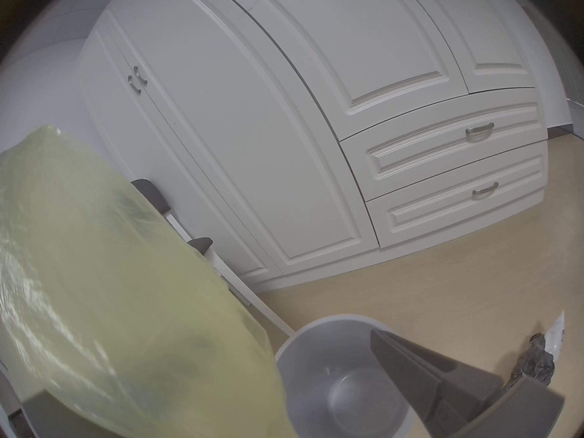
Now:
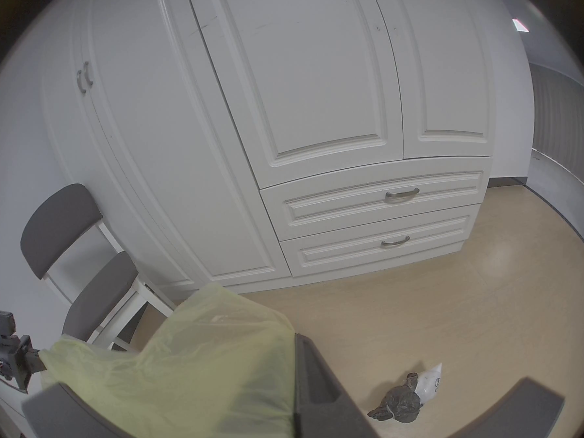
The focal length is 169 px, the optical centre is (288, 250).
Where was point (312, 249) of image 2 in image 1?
[401, 208]
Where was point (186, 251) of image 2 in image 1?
[261, 231]
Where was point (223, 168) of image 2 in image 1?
[297, 126]
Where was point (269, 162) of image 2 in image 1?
[345, 110]
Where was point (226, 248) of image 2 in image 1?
[305, 220]
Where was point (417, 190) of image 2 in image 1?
[492, 124]
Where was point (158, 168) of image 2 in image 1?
[228, 141]
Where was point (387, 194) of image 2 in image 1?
[467, 131]
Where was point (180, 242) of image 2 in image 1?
[254, 222]
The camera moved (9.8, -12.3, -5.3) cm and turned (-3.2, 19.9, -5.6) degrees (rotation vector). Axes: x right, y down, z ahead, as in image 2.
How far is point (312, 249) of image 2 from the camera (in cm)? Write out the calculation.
Same point in image 1: (401, 208)
Lens distortion: too large to triangulate
Depth ≈ 57.5 cm
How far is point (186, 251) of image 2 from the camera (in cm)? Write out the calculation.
Same point in image 1: (261, 231)
Lens distortion: too large to triangulate
Depth ≈ 58.7 cm
